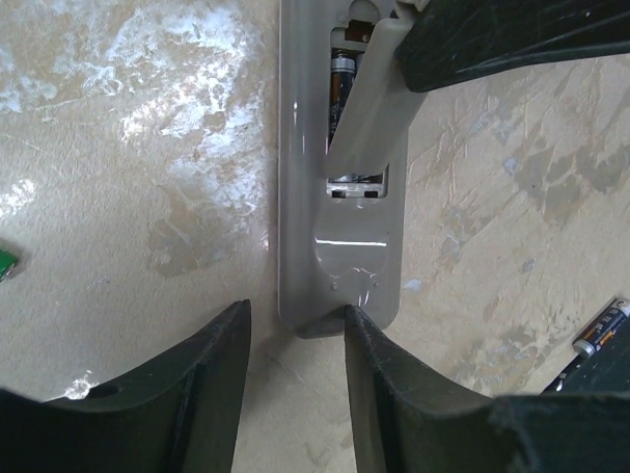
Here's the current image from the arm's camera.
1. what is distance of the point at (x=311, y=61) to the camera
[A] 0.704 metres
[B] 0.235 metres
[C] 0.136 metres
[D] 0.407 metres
C
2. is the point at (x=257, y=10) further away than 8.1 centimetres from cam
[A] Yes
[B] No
A
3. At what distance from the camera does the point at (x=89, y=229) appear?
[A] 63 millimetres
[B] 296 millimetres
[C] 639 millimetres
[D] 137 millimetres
D
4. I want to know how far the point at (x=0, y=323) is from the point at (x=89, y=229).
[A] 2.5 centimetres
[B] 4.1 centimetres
B
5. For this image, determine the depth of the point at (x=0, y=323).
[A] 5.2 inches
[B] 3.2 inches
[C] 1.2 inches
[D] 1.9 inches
A
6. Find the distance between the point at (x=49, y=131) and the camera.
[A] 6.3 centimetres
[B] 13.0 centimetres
B
